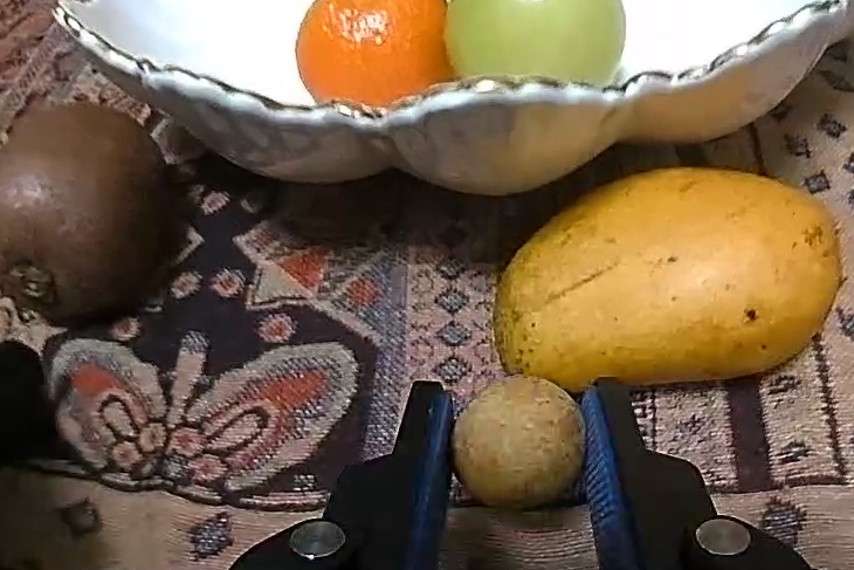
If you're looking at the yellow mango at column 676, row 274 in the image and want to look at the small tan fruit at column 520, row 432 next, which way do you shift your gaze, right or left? left
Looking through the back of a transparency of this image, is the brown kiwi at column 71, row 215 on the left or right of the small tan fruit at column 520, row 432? right
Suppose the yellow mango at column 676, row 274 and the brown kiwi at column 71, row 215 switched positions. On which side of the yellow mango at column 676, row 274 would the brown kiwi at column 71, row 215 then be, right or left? right
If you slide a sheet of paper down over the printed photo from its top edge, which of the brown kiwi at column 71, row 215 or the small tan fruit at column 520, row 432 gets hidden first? the brown kiwi
